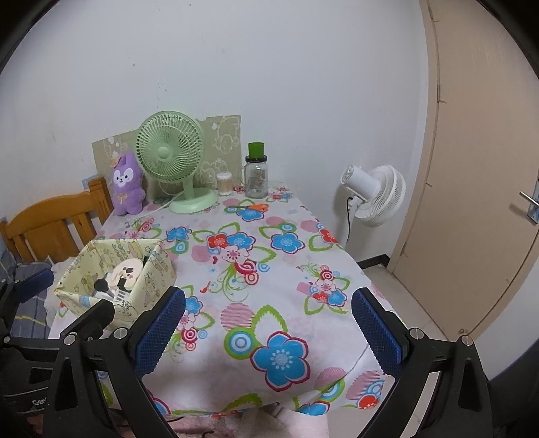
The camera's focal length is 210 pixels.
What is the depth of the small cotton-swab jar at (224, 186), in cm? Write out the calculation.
Physical span ~ 8.5 cm
Opposite edges: (223, 172), (226, 195)
Span in the image = sqrt((226 - 223)**2 + (195 - 172)**2) = 23 px
Distance from the camera = focal length * physical span / span in the image = 210 * 8.5 / 23 = 77.6 cm
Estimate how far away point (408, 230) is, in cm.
114.2
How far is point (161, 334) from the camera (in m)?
0.079
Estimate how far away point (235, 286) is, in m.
0.380
